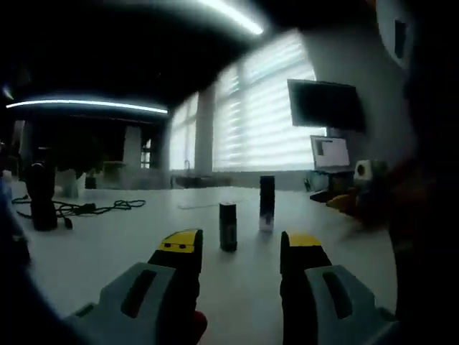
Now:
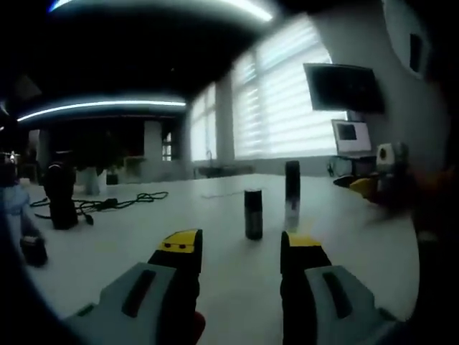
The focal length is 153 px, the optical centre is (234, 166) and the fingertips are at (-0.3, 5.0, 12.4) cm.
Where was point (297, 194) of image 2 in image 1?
[271, 209]
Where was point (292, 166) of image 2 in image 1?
[267, 181]
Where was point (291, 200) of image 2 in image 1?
[265, 215]
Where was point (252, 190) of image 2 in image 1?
[227, 204]
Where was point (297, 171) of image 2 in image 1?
[272, 186]
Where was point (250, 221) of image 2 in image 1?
[225, 234]
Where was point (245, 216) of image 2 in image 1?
[220, 228]
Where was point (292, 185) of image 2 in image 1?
[266, 200]
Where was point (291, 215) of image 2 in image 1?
[265, 229]
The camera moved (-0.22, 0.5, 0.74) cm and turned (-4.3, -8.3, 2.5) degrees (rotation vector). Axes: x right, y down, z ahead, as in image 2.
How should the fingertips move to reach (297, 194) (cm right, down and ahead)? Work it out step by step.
In image 1: (271, 209)
Lens distortion: small
Corrected for the turn = (271, 209) rotated by (4.3, 8.3, -2.5) degrees = (296, 196)
Shift in y = 196 − 194 = 2 px, too small to triangulate
Depth by eye ≈ 28.3 cm
Right of the camera ≈ 12.5 cm
Down from the camera ≈ 5.6 cm
From the fingertips = (right, down, depth) − fingertips = (12.5, 5.6, 28.3) − (-0.3, 5.0, 12.4) = (12.8, 0.6, 15.9) cm
Would closing now pinch that exact spot? no
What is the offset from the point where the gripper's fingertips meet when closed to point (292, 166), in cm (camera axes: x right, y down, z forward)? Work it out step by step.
In image 1: (267, 181)
Lens distortion: small
Corrected for the turn = (267, 181) rotated by (4.3, 8.3, -2.5) degrees = (291, 168)
Shift in y = 168 − 166 = 2 px, too small to triangulate
Depth by eye ≈ 28.4 cm
Right of the camera ≈ 11.3 cm
Down from the camera ≈ 0.0 cm
From the fingertips = (right, down, depth) − fingertips = (11.3, 0.0, 28.4) − (-0.3, 5.0, 12.4) = (11.6, -5.0, 16.0) cm
Would closing now pinch that exact spot? no
